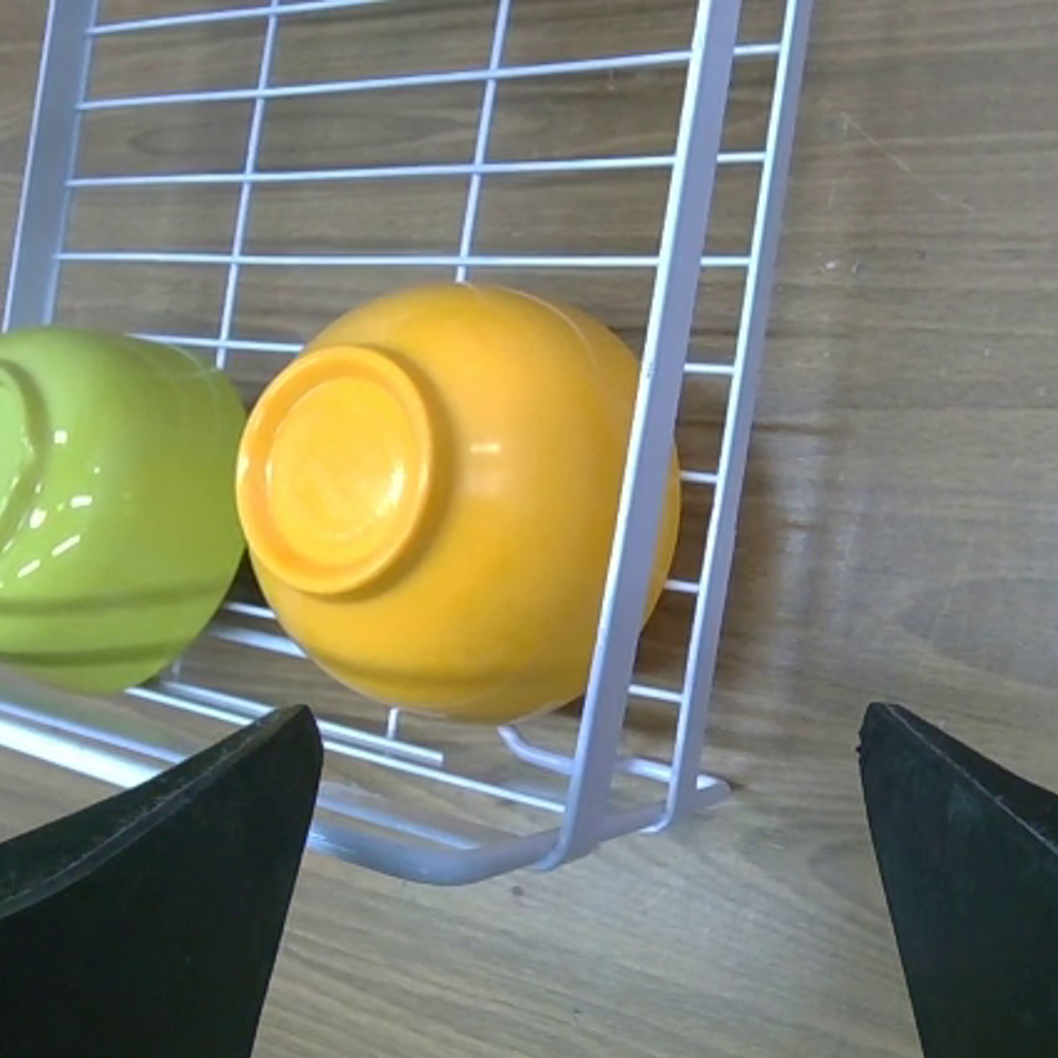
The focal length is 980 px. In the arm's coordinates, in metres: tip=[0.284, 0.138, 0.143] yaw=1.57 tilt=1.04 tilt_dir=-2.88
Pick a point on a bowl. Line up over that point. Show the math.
Bowl: pixel (431, 461)
Where the gripper would land: (795, 724)
Error right in the picture ≈ -0.044 m
Error up in the picture ≈ 0.052 m
Picture right, in the arm's axes = (cos(yaw), sin(yaw)) = (cos(1.57), sin(1.57)) = (0.001, 1.000)
Picture up, in the arm's axes = (-sin(yaw), cos(yaw)) = (-1.000, 0.001)
Move = error right × picture right + error up × picture up = -0.044 × (0.001, 1.000) + 0.052 × (-1.000, 0.001) = (-0.052, -0.044) m
Goal = tip + move = (0.284, 0.138) + (-0.052, -0.044) = (0.232, 0.094) m
Distance to move = √((-0.052)² + (-0.044)²) = 0.068 m
Lined up before moving (within 0.02 m)? 0.068 ≥ 0.02, so no
